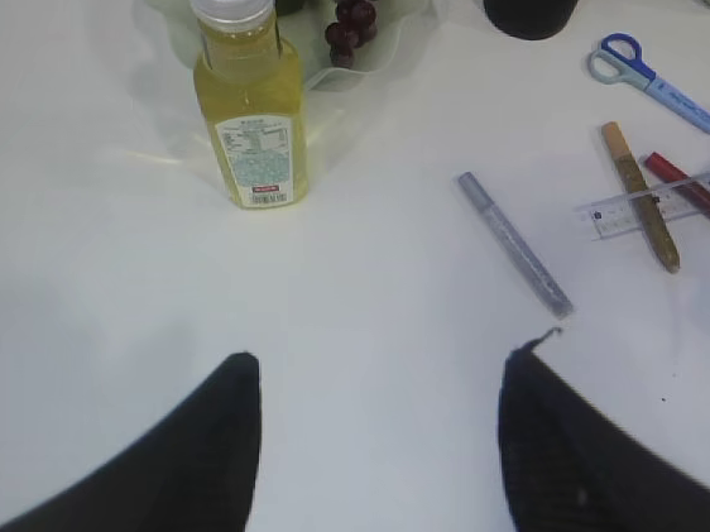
**Question:** Looking from the camera, how much further away is the point at [546, 17] than the point at [248, 8]? In m, please. Tell me briefly.
**Answer:** 0.222 m more distance.

**Question:** Identify whichever of the point at [503, 436] and the point at [392, 243] lies farther from the camera. Answer in a sentence.
**Answer:** The point at [392, 243] sits farther back.

**Question:** What depth would a depth sensor at the camera report for the point at [570, 378]? In m, please. Answer in a sentence.
**Answer:** That's 0.435 m.

**Question:** What's the depth to the point at [398, 175]? In m, please. Tell me briefly.
**Answer:** Approximately 0.478 m.

